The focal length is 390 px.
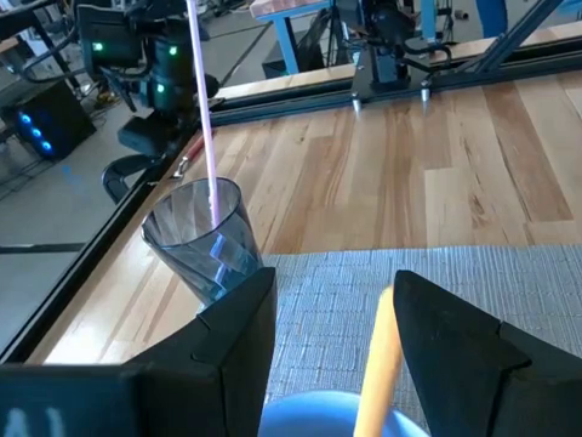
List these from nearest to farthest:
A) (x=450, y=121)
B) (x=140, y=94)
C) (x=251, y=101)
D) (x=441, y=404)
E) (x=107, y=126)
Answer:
(x=441, y=404)
(x=140, y=94)
(x=450, y=121)
(x=251, y=101)
(x=107, y=126)

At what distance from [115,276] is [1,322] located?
204.2 centimetres

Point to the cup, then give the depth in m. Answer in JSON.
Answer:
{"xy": [205, 237], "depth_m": 0.325}

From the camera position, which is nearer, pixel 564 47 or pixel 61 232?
pixel 564 47

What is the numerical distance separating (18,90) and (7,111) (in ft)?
0.836

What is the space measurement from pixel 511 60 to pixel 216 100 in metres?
0.585

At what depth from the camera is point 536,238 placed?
1.239 ft

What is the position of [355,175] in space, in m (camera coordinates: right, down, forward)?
(0.091, -0.060, 0.547)

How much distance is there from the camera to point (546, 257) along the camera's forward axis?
0.356 m

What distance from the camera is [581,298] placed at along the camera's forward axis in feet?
1.040

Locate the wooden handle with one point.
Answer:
(377, 346)

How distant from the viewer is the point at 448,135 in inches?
21.97

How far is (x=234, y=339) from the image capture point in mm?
66

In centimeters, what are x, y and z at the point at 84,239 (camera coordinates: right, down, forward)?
(-128.2, 13.3, 248.0)

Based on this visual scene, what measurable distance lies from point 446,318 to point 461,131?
0.547 meters

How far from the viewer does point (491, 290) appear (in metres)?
0.347

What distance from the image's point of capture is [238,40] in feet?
16.298

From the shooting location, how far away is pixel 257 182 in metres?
0.605

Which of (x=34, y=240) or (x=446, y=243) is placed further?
(x=34, y=240)
